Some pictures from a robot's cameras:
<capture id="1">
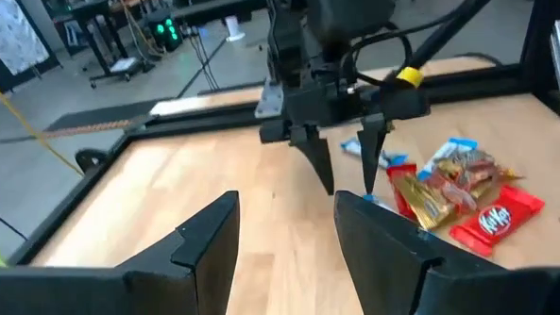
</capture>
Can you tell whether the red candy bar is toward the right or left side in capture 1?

right

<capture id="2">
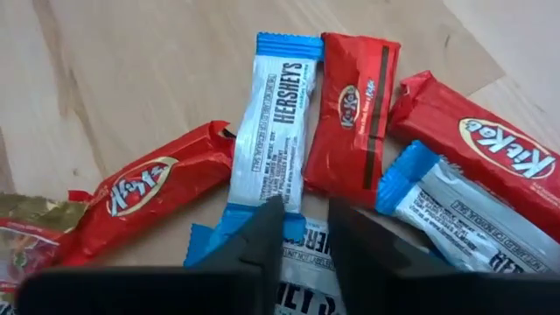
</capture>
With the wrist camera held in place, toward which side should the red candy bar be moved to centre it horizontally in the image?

right

